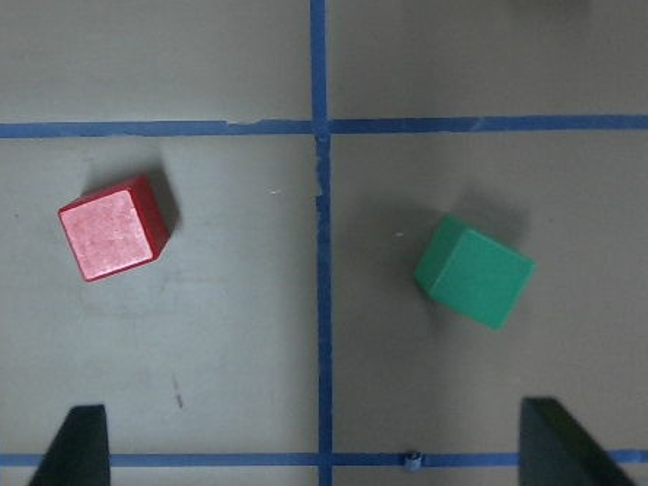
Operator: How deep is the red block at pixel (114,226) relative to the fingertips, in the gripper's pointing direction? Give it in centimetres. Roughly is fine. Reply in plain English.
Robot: Moving straight along its axis, the tool tip reaches the level of the red block at pixel (114,226) after 25 cm.
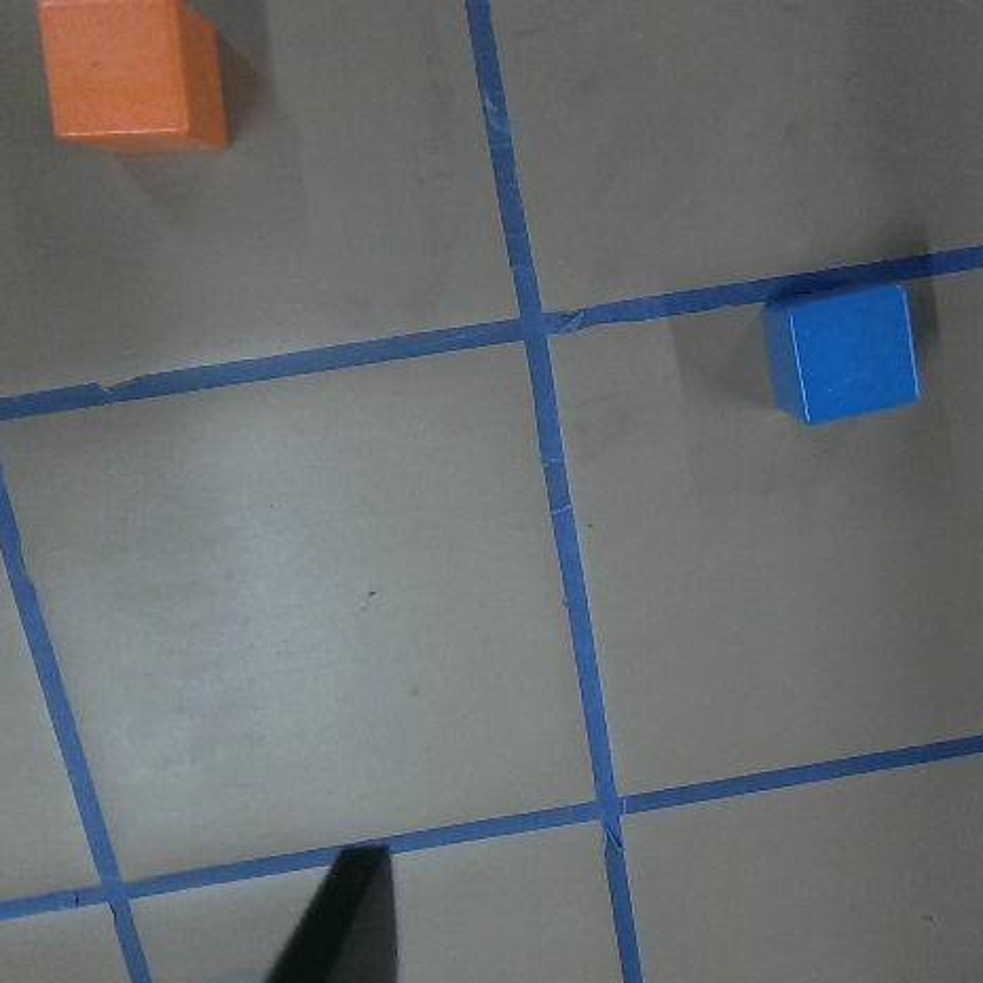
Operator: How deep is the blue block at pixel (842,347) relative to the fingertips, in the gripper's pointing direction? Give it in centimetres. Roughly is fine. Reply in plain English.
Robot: Moving straight along its axis, the tool tip reaches the level of the blue block at pixel (842,347) after 25 cm.
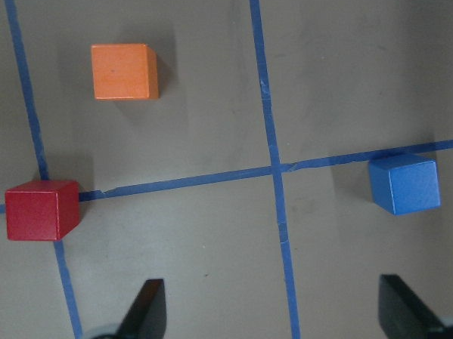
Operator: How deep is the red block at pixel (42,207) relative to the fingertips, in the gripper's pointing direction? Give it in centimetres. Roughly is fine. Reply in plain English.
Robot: Moving straight along its axis, the tool tip reaches the level of the red block at pixel (42,207) after 17 cm.
